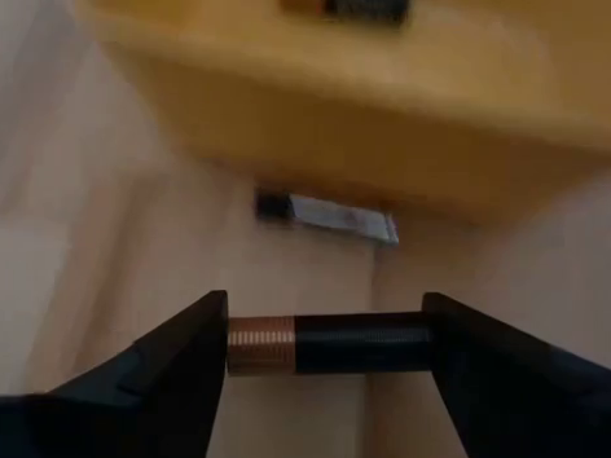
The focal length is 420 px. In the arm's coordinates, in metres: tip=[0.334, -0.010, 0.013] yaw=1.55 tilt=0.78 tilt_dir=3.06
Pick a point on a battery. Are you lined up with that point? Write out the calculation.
Battery: pixel (329, 346)
Spot straight below the gripper: (324, 310)
Gap right in the image ≈ -0.001 m
Gap up in the image ≈ -0.011 m
Image right, in the arm's axes = (cos(yaw), sin(yaw)) = (cos(1.55), sin(1.55)) = (0.021, 1.000)
Image up, in the arm's axes = (-sin(yaw), cos(yaw)) = (-1.000, 0.021)
Move = gap right × image right + gap up × image up = -0.001 × (0.021, 1.000) + (-0.011) × (-1.000, 0.021) = (0.011, -0.001) m
New position = tip + move = (0.334, -0.010) + (0.011, -0.001) = (0.345, -0.011) m
Length of the move = √(0.011² + (-0.001)²) = 0.011 m
Lined up (within 0.02 m)? 0.011 < 0.02, so yes
